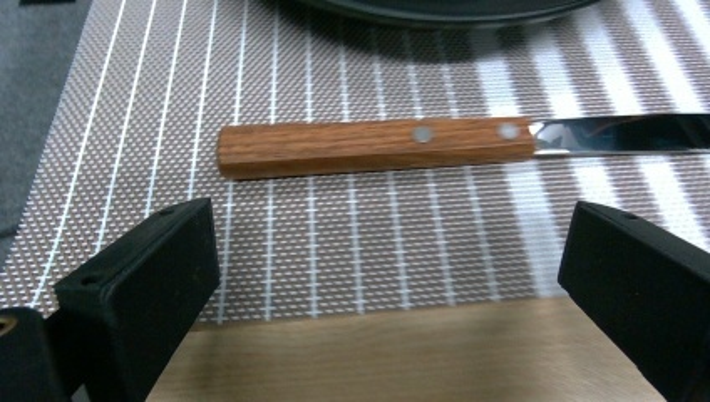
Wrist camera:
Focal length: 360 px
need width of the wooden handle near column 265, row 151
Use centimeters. about 1.4 cm
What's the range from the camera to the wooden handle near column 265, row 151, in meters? about 0.106 m
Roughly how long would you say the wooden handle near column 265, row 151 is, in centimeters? about 9.5 cm
